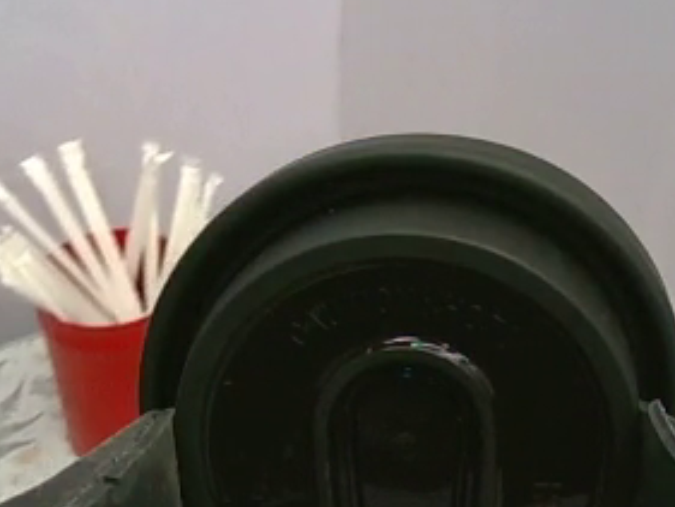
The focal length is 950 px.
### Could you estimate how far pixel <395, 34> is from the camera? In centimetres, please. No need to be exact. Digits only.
81

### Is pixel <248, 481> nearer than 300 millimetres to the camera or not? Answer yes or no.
yes

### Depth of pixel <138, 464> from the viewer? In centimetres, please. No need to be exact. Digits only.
12

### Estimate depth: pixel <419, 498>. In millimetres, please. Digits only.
146

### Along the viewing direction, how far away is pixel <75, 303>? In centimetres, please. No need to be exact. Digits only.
64

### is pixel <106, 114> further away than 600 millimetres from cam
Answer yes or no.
yes

